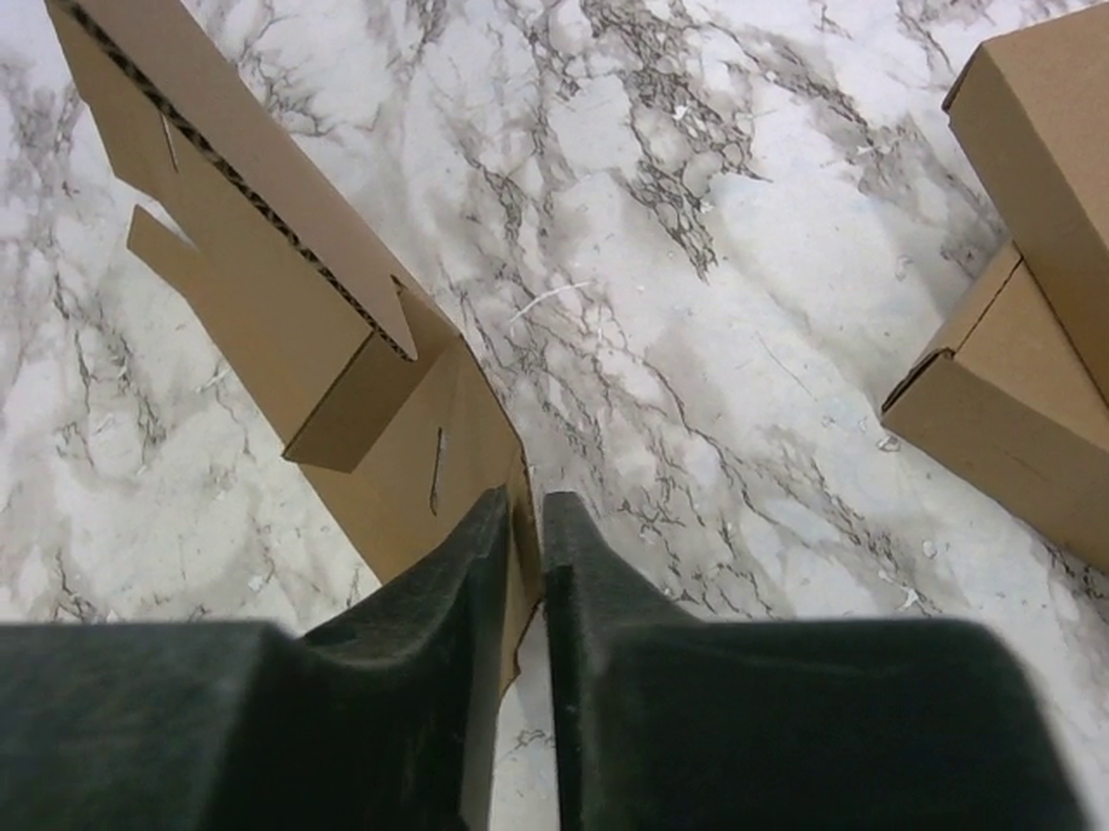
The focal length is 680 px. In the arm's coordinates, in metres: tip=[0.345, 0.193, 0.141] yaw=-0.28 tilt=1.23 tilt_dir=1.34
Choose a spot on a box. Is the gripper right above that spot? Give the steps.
Box: pixel (998, 402)
Spot straight below the gripper: (583, 573)
Gap right in the picture ≈ 0.137 m
Gap up in the picture ≈ 0.040 m
Picture right, in the arm's axes = (cos(yaw), sin(yaw)) = (cos(-0.28), sin(-0.28)) = (0.961, -0.276)
Picture up, in the arm's axes = (-sin(yaw), cos(yaw)) = (0.276, 0.961)
Move = gap right · picture right + gap up · picture up = 0.137 · (0.961, -0.276) + 0.040 · (0.276, 0.961) = (0.143, 0.001) m
Goal = tip + move = (0.345, 0.193) + (0.143, 0.001) = (0.488, 0.194) m
Distance to move = √(0.143² + 0.001²) = 0.143 m
Lined up (within 0.02 m)? 0.143 ≥ 0.02, so no
